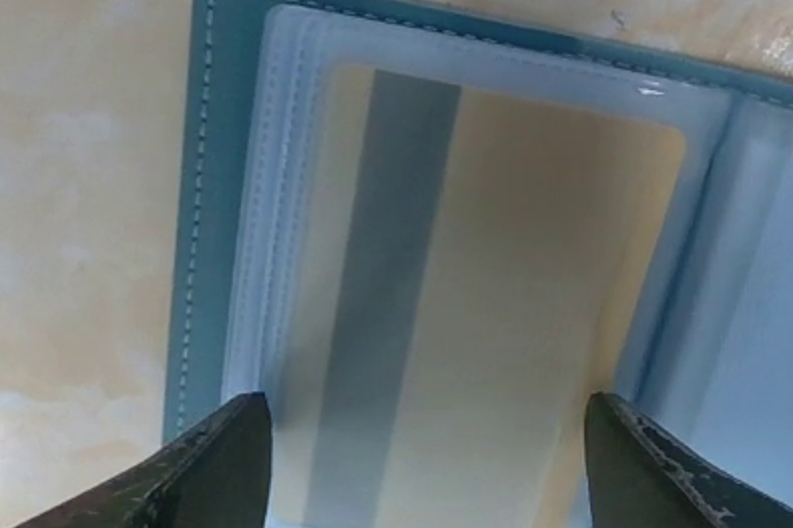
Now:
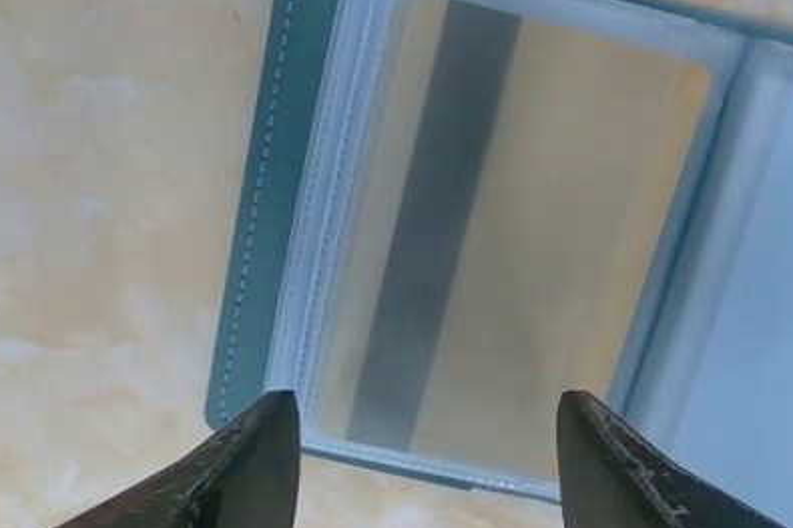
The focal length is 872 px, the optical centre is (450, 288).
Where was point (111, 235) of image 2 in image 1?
[101, 285]
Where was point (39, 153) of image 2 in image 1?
[16, 196]
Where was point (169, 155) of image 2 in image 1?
[161, 199]
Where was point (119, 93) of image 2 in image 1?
[102, 131]
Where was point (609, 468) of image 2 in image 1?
on the gripper
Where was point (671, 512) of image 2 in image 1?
on the gripper
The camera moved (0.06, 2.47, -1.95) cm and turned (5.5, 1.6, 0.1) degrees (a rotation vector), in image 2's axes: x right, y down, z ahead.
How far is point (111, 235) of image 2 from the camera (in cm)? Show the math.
Match in image 1: (101, 285)
Lens distortion: small
With the camera's turn undone = (101, 285) rotated by (-5.5, -1.6, -0.1) degrees = (71, 370)
Disparity in y = 370 - 235 = 135 px
Pixels from centre = 370 - 288 = 82 px
Depth = (focal length * move down - pixels from centre * move ahead) / disparity = (872 * 2.47 - 82 * (-1.95)) / 135 = (2153.84 - (-159.9)) / 135 = 2313.74 / 135 = 17.1 cm
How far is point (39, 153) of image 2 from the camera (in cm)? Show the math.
Match in image 1: (16, 196)
Lens distortion: small
With the camera's turn undone = (16, 196) rotated by (-5.5, -1.6, -0.1) degrees = (-12, 280)
Disparity in y = 280 - 153 = 127 px
Pixels from centre = 280 - 288 = -8 px
Depth = (focal length * move down - pixels from centre * move ahead) / disparity = (872 * 2.47 - (-8) * (-1.95)) / 127 = (2153.84 - 15.6) / 127 = 2138.24 / 127 = 16.8 cm
